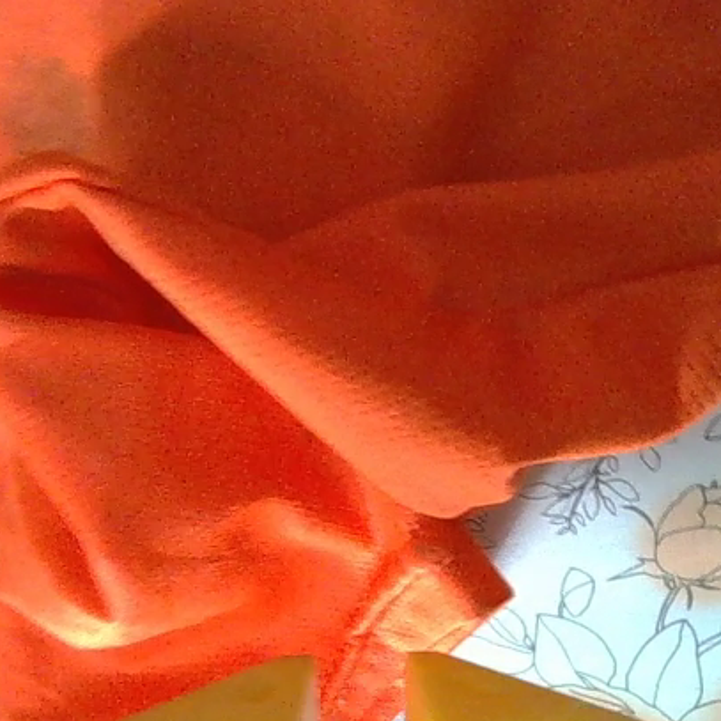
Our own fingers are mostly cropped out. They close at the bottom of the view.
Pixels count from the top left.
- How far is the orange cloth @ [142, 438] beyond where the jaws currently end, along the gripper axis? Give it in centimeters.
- 3.4 centimeters.
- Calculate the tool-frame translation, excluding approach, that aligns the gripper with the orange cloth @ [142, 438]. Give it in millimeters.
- 36 millimeters to the left / 21 millimeters up.
